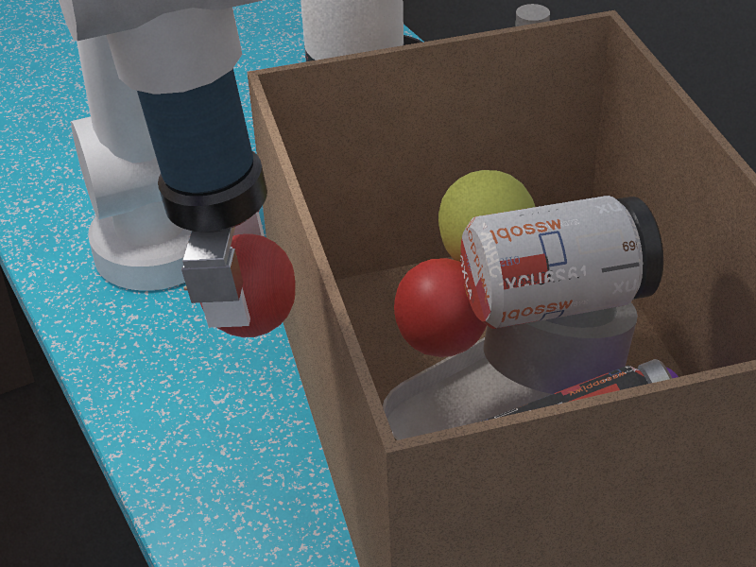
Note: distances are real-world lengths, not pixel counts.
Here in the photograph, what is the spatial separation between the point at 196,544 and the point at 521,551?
0.259 m

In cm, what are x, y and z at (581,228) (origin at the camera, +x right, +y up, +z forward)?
(13.2, 3.6, 81.2)

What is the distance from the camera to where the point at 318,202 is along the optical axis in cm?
103.8

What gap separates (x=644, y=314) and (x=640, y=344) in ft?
0.121

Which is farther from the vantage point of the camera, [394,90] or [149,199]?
[149,199]

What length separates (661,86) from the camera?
36.57 inches

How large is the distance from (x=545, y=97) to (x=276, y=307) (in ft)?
1.300

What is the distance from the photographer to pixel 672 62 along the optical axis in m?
3.090

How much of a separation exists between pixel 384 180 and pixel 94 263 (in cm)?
28.4

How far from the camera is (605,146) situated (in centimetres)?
106.1

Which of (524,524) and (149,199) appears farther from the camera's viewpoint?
(149,199)

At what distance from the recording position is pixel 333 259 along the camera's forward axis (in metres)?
1.081

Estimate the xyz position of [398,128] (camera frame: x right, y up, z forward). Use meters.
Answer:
(0.016, 0.125, 1.012)

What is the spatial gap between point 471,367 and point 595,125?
0.779 ft

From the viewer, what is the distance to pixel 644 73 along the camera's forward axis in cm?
95.5

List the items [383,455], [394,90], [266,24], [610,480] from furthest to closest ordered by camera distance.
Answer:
[266,24]
[394,90]
[610,480]
[383,455]

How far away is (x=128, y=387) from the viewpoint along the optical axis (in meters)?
1.008

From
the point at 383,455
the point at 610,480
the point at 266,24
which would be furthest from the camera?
the point at 266,24

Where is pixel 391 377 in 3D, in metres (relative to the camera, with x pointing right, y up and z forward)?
(0.011, -0.075, 1.003)

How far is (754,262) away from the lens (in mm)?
841

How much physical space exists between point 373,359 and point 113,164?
0.265 m

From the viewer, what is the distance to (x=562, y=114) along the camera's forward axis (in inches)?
41.23
